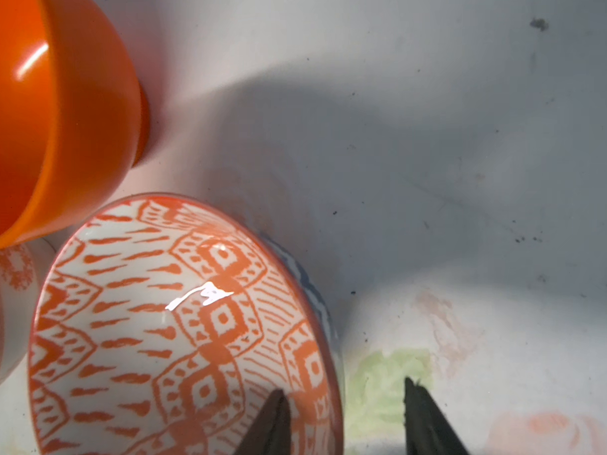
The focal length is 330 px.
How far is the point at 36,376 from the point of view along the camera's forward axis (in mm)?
133

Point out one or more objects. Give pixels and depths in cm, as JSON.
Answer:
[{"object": "orange-and-white geometric bowl", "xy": [178, 341], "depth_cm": 15.8}]

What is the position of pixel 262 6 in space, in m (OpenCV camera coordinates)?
(-0.017, -0.090, 0.144)

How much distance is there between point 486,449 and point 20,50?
261 mm

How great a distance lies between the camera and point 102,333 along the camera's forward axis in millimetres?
144

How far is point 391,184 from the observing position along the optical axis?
0.13m

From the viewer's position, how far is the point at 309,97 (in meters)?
0.14

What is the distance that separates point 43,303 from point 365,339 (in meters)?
0.12

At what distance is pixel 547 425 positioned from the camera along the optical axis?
0.12 m

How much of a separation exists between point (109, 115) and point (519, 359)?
173 millimetres

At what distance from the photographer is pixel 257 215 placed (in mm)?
157

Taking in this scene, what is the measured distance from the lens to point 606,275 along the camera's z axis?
0.333 ft

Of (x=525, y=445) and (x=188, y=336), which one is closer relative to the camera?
(x=525, y=445)

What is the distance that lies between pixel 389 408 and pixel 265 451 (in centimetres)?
8.5

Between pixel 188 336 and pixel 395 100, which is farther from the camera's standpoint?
pixel 188 336

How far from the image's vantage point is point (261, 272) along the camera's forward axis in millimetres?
147

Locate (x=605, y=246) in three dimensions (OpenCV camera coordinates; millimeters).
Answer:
(100, 6, 100)
